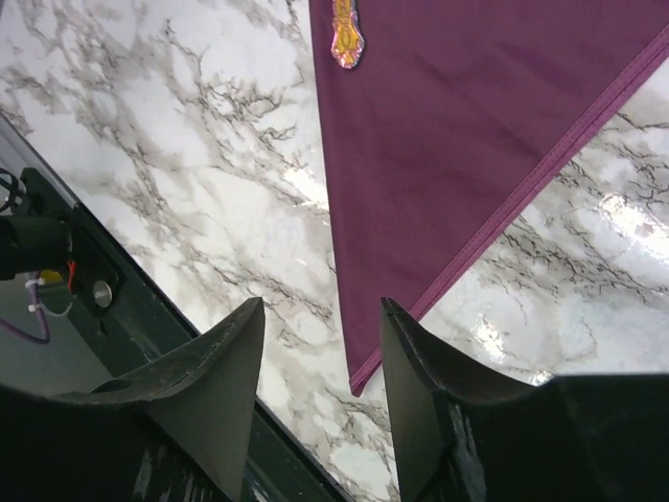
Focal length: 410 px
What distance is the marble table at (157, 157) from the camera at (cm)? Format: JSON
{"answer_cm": 40.0}

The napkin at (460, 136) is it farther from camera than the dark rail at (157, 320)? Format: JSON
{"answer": false}

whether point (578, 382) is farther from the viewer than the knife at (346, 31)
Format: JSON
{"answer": false}

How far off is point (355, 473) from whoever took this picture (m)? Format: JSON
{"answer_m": 0.346}

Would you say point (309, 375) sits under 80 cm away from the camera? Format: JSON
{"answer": true}

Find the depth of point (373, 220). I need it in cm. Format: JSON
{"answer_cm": 30.8}

